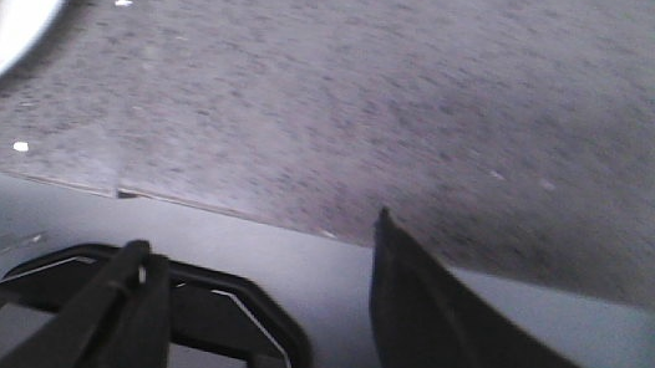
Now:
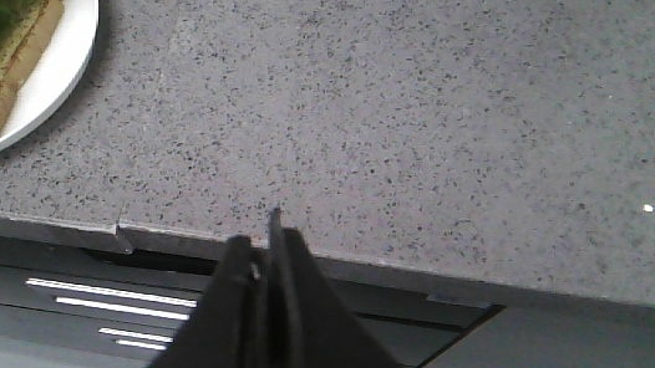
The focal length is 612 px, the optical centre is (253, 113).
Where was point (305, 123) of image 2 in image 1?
[349, 72]
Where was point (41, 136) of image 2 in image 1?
[23, 70]
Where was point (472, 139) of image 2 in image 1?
[567, 110]
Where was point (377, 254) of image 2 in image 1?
hidden
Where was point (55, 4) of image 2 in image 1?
out of view
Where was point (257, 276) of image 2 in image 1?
on the gripper
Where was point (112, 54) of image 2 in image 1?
out of view
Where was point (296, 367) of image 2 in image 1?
on the gripper
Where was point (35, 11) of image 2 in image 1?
out of view
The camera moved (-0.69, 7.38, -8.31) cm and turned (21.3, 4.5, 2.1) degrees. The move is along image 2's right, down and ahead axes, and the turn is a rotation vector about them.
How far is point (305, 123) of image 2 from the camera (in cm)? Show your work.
Same point in image 1: (349, 72)
Lens distortion: small
Corrected for the turn = (349, 72) rotated by (-21.3, -4.5, -2.1) degrees = (306, 302)
Shift in y = 302 - 123 = 179 px
Pixels from centre = 302 - 113 = 189 px
Depth = (focal length · move down - pixels from centre · move ahead) / shift = (612 · 7.38 - 189 · (-8.31)) / 179 = (4516.56 - (-1570.59)) / 179 = 6087.15 / 179 = 34.0 cm
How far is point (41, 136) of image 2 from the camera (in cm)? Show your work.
Same point in image 1: (23, 70)
Lens distortion: small
Corrected for the turn = (23, 70) rotated by (-21.3, -4.5, -2.1) degrees = (-44, 316)
Shift in y = 316 - 136 = 180 px
Pixels from centre = 316 - 113 = 203 px
Depth = (focal length · move down - pixels from centre · move ahead) / shift = (612 · 7.38 - 203 · (-8.31)) / 180 = (4516.56 - (-1686.93)) / 180 = 6203.49 / 180 = 34.5 cm
